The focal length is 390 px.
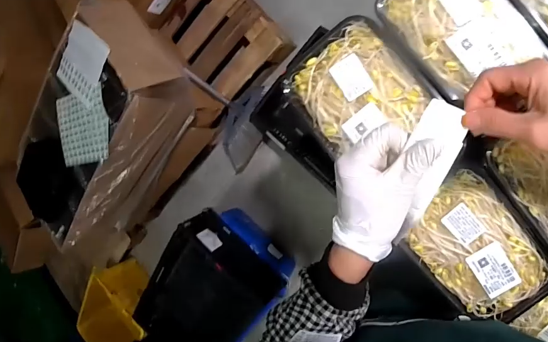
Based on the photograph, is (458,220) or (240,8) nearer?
(458,220)

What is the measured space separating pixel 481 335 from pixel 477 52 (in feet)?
0.86

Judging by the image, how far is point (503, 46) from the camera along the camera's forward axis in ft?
1.02

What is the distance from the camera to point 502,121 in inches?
9.43

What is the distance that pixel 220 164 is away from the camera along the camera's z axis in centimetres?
167.9

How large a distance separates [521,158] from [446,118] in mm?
134

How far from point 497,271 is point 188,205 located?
1539mm

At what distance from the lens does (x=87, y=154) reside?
43.04 inches

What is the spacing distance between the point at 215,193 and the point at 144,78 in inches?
30.94

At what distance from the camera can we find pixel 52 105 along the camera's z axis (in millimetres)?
1141

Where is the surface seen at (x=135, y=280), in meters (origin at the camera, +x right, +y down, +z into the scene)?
(-0.754, 0.546, 1.897)

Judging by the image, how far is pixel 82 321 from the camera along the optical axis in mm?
1898

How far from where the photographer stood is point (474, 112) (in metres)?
0.26

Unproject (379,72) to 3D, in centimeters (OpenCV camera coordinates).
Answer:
(10.1, -9.8, 36.8)

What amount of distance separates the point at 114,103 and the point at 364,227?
937mm

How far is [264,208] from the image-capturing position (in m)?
1.60

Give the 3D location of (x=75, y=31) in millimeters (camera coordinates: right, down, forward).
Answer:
(-632, -404, 1021)

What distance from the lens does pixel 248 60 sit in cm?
136.6

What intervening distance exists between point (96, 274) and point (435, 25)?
1.99 metres
